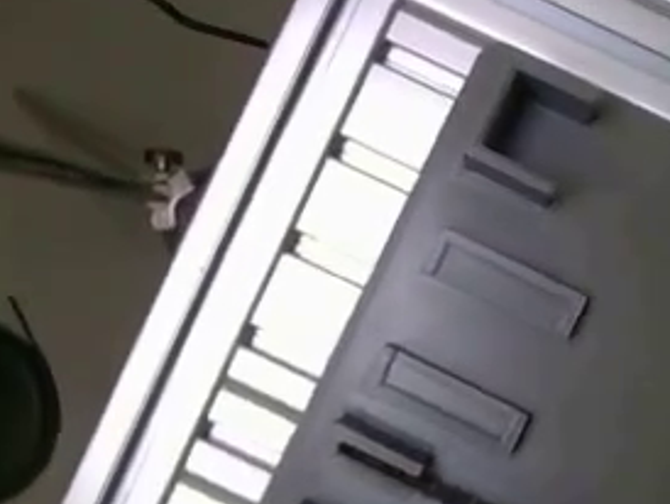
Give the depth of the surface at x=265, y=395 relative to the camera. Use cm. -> 37.4
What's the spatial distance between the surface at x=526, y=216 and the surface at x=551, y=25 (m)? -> 0.073
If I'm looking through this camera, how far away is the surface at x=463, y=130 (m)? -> 0.356
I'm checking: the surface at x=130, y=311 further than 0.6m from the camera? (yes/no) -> Yes.
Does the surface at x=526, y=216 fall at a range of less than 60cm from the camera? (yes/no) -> Yes.
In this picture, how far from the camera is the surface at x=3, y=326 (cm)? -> 124.4
